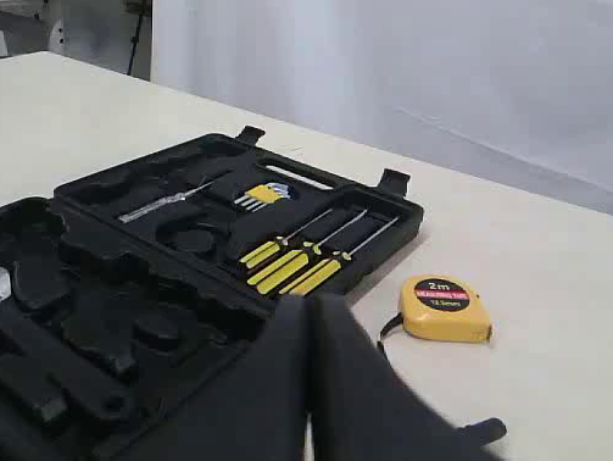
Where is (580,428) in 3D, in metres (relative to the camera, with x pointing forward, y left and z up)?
(0.379, -0.165, -0.119)

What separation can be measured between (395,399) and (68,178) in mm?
603

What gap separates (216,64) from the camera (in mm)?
1138

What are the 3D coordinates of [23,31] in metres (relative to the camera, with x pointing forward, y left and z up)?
(1.747, 0.840, 0.592)

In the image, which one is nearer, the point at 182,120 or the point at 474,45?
the point at 182,120

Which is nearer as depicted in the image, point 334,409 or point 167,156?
point 334,409

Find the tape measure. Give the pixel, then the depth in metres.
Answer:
[446, 306], 0.447 metres

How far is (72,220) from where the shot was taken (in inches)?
18.94

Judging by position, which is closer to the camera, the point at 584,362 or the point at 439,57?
the point at 584,362

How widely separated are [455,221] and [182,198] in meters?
0.267

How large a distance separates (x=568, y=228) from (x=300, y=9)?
2.055ft

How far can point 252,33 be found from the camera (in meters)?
1.078

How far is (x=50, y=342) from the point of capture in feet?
1.193

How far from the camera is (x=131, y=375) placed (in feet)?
1.205

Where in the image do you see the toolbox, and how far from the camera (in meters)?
[88,322], 0.382 meters

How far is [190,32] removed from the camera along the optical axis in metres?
1.130

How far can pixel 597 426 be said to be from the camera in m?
0.383

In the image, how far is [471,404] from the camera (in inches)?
15.26

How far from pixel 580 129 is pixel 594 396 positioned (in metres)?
0.657
